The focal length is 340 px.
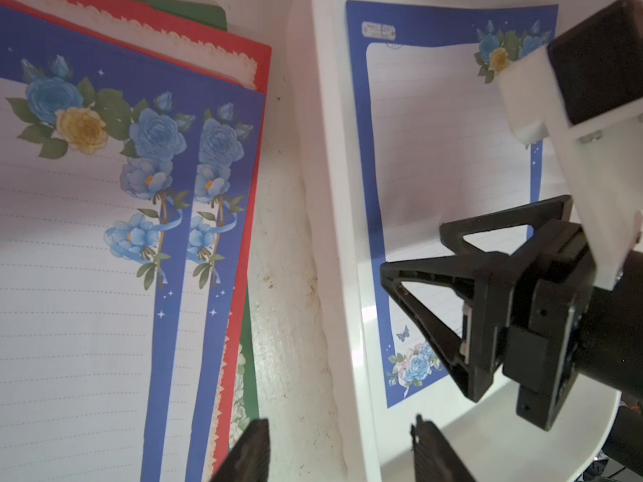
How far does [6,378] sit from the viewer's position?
0.149 m

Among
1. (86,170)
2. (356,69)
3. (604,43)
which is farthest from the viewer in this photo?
(356,69)

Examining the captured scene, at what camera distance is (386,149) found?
0.215m

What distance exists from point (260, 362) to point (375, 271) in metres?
0.090

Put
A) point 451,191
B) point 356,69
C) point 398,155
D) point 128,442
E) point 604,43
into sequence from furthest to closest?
point 451,191 → point 398,155 → point 356,69 → point 128,442 → point 604,43

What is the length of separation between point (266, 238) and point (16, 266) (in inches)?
4.12

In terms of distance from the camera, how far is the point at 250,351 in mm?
194

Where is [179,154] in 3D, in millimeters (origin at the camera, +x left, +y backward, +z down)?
(66, -165, -38)

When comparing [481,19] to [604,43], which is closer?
[604,43]

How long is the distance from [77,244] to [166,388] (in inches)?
3.07

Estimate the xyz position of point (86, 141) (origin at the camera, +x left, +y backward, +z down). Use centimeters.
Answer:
(9.9, -15.0, -3.9)

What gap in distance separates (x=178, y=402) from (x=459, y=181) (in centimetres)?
22.5

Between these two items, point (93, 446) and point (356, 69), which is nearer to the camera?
point (93, 446)

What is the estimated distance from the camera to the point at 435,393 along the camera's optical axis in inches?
10.55

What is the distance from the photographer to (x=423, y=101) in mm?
222

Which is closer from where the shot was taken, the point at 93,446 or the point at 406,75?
the point at 93,446

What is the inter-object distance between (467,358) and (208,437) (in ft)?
0.478

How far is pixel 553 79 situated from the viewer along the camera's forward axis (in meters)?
0.126

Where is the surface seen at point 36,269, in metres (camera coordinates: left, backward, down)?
(0.119, -0.149, 0.011)

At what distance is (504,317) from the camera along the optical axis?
13.8 cm

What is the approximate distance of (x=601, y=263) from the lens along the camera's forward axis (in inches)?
5.02

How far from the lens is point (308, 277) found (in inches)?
8.05

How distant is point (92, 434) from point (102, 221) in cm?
9.6
